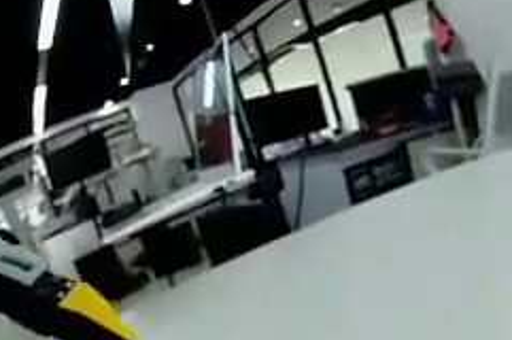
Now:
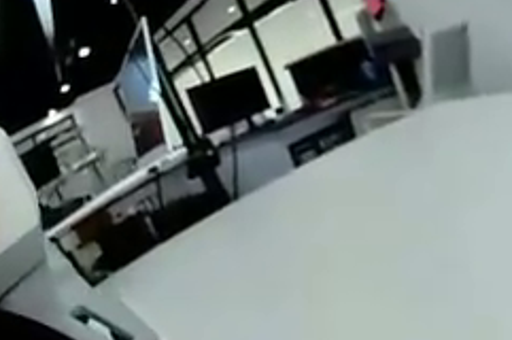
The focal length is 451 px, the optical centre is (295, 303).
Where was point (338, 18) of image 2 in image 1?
[404, 44]
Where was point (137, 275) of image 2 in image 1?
[192, 293]
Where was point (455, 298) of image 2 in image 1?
out of view
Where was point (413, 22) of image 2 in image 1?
[479, 59]
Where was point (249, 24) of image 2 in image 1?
[313, 39]
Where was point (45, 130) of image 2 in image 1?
[99, 120]
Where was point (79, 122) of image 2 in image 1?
[135, 116]
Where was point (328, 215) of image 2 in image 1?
[392, 264]
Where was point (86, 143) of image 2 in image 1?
[138, 138]
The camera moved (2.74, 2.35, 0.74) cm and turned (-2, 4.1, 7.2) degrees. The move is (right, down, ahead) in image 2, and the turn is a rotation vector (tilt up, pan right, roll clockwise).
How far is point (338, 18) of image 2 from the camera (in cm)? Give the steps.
Same point in image 1: (404, 44)
Lens distortion: too large to triangulate
Estimated depth ≈ 289.1 cm
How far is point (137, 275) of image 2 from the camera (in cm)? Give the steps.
Same point in image 1: (192, 293)
Lens distortion: too large to triangulate
Estimated depth ≈ 55.3 cm
